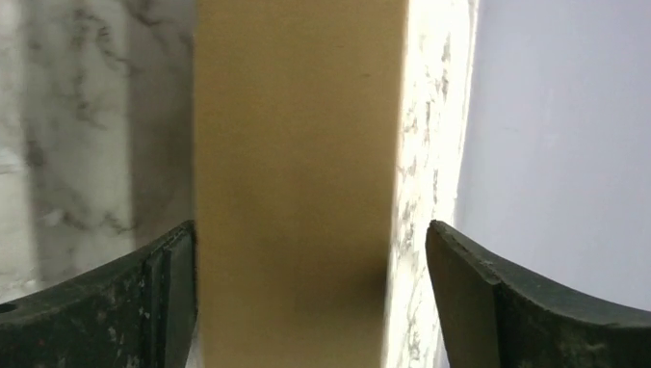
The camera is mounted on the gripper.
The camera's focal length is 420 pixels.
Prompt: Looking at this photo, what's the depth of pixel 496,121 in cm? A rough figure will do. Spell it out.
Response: sixty-one centimetres

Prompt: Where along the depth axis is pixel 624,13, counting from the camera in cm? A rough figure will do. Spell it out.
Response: forty-nine centimetres

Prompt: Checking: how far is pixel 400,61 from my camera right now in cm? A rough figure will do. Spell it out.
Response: twelve centimetres

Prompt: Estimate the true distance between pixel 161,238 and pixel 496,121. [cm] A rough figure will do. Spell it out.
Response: fifty-eight centimetres

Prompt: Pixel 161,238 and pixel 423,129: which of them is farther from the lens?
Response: pixel 423,129

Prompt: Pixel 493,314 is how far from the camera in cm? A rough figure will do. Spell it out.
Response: eight centimetres

